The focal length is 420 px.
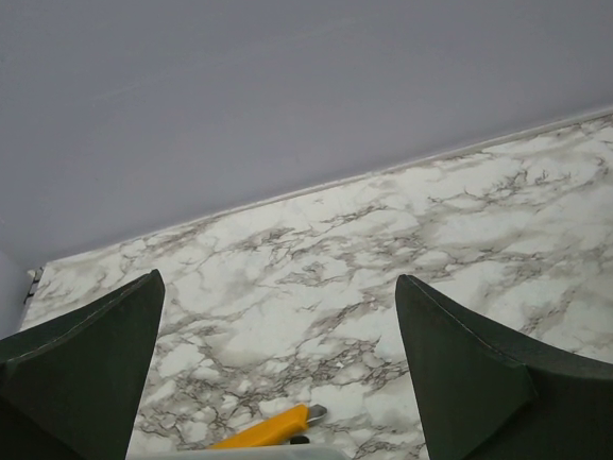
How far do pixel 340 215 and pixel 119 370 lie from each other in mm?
541

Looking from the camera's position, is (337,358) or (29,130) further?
(29,130)

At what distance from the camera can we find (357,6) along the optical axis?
530 millimetres

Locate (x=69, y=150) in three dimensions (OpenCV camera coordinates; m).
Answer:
(-0.346, -0.116, 0.597)

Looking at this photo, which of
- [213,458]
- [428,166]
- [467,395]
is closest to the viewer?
[467,395]

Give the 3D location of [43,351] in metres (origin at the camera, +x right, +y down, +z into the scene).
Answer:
(-0.051, 0.023, 0.078)

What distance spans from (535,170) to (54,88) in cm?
68.1

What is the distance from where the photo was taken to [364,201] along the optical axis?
25.48 inches

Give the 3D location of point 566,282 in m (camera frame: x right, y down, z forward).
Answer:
(0.300, 0.060, 0.482)

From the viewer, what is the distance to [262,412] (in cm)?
45.0

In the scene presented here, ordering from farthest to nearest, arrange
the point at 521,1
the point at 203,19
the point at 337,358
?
1. the point at 521,1
2. the point at 203,19
3. the point at 337,358

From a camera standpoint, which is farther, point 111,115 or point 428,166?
point 428,166

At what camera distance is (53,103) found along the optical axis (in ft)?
1.802

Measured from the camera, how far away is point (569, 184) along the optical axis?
0.583 meters

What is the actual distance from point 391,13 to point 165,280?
0.489 meters

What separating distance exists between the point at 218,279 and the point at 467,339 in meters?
0.534

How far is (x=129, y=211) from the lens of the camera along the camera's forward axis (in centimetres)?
68.4

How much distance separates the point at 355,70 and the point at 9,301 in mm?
657

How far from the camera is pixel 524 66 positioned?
61.8cm

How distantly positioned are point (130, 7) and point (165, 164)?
0.722 ft

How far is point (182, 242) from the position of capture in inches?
26.37

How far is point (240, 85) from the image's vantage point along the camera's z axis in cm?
57.5
